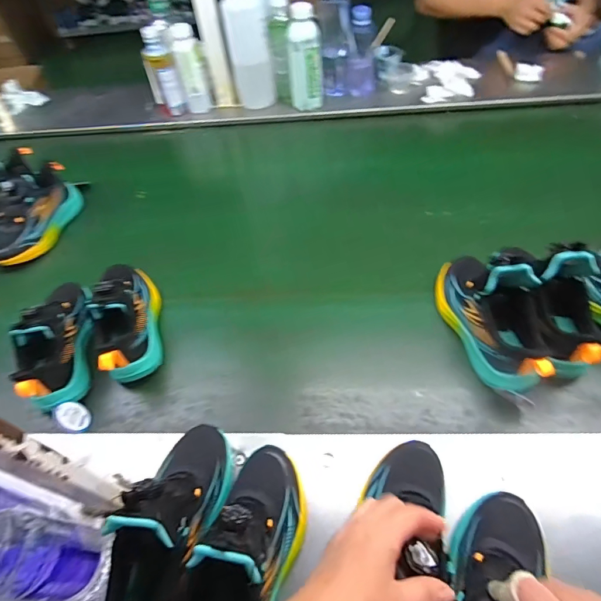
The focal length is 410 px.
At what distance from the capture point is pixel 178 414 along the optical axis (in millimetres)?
561

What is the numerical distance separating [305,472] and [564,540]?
0.278 metres

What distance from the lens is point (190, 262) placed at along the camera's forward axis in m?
1.054

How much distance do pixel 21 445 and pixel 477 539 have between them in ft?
1.312

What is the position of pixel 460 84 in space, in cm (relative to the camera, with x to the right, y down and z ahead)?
(37.7, -50.7, 95.3)

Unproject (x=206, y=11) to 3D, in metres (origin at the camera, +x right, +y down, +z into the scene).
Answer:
(-0.197, -0.604, 0.850)

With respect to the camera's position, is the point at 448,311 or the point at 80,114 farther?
the point at 80,114

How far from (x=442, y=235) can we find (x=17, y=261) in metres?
0.927

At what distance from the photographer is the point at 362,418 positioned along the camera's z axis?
0.537 m

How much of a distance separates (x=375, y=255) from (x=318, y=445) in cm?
71.4

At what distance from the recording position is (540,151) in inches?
34.18

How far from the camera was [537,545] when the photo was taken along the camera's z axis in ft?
1.280

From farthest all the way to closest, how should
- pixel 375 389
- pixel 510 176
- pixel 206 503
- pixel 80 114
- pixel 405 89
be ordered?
pixel 80 114
pixel 405 89
pixel 510 176
pixel 375 389
pixel 206 503

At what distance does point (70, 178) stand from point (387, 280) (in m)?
0.794

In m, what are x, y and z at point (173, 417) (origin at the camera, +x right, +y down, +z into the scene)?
(-0.175, 0.161, 0.560)

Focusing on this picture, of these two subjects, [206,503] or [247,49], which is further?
[247,49]

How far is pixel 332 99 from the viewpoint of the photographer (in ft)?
3.297

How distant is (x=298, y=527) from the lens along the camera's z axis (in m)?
0.432

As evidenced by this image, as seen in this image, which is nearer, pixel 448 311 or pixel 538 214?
pixel 448 311

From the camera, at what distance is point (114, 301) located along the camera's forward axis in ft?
1.873

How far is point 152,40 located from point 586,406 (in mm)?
1054

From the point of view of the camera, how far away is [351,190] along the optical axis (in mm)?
1089

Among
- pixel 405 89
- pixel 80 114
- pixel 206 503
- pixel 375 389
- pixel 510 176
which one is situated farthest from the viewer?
pixel 80 114
